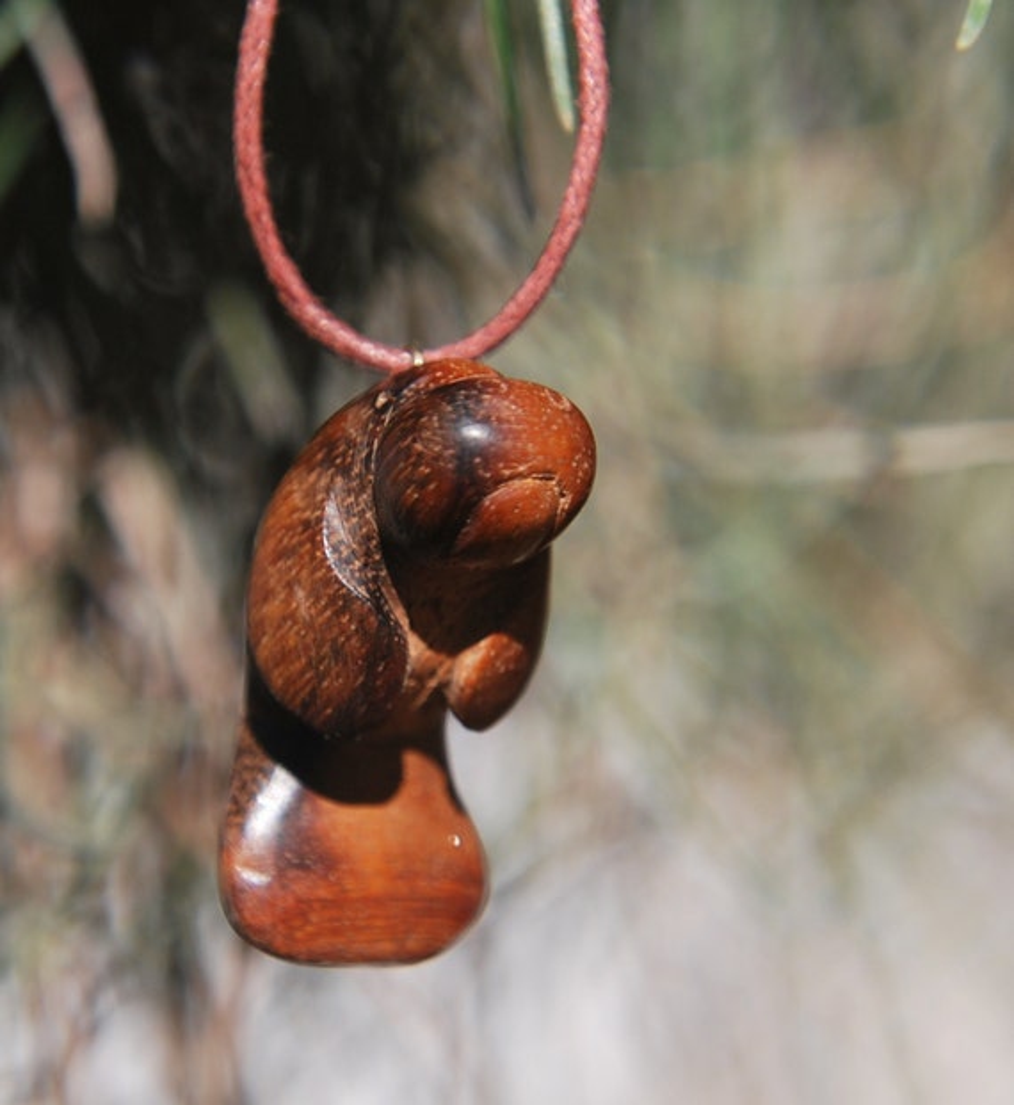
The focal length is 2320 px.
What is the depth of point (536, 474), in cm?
14.2
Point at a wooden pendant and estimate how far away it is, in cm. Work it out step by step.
Position in the image: (390, 655)
Edges: (305, 959), (470, 362)
Apparent size = √((470 − 305)² + (959 − 362)²) = 619 px
True size ≈ 4.1 cm
Distance from the camera = focal length × true size ÷ apparent size = 2320 × 4.1 ÷ 619 = 15.4 cm
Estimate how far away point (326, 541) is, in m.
0.150
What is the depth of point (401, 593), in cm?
15.4
